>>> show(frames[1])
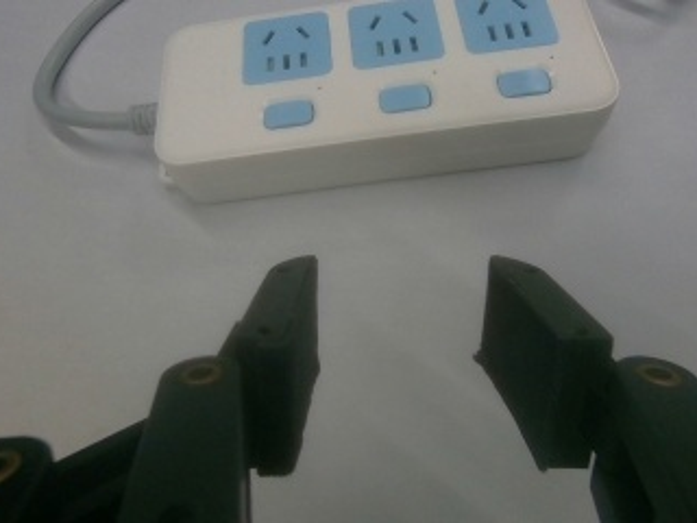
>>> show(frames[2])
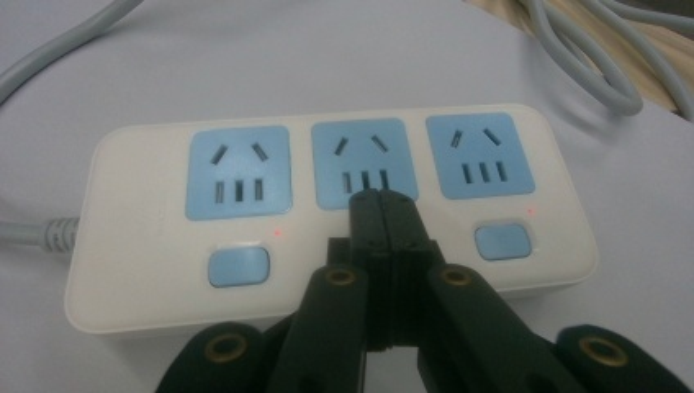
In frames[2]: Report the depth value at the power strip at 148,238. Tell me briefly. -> It's 111 mm away.
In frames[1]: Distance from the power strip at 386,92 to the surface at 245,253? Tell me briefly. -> Roughly 81 mm.
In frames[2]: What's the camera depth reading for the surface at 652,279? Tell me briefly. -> That's 145 mm.
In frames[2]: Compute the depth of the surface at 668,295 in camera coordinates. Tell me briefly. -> About 143 mm from the camera.
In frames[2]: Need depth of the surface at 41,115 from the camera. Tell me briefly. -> It's roughly 163 mm from the lens.
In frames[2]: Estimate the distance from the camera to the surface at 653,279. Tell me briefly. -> The surface at 653,279 sits about 145 mm away.
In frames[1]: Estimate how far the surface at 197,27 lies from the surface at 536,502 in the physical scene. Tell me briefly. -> 215 mm
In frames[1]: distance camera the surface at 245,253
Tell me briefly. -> Roughly 185 mm from the viewpoint.
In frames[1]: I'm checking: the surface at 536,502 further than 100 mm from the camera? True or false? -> True.
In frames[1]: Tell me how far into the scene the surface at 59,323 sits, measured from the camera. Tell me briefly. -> Around 182 mm.
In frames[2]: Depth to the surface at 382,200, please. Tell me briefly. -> Close to 93 mm.
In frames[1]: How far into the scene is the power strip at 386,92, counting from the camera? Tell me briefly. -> Somewhere near 171 mm.
